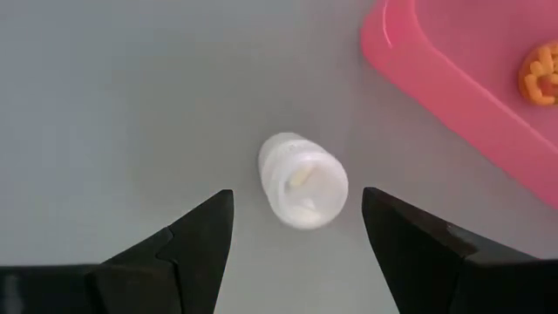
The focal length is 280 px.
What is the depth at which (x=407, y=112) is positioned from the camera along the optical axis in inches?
6.19

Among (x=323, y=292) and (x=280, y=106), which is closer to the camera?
(x=280, y=106)

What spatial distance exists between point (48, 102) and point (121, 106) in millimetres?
36

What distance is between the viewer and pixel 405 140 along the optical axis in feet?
0.53

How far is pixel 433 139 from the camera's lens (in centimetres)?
16.2

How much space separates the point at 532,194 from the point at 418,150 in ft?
0.28

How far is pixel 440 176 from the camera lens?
168mm

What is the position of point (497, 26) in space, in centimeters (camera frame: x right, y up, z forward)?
(11.7, 6.8, 14.9)

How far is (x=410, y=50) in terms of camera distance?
14.2cm

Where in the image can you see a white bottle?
(303, 181)

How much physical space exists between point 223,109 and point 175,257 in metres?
0.10

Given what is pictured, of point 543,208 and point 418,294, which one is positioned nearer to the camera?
point 418,294

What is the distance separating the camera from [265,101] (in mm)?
150

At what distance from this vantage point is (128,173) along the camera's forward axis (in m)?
0.15

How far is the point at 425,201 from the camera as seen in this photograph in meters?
0.17

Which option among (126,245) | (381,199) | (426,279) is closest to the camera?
(426,279)

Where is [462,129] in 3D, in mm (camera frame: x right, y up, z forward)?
(105, 14, 160)

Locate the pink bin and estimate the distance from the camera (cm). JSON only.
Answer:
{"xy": [453, 78], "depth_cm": 14.2}

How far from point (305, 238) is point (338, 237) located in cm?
2.0
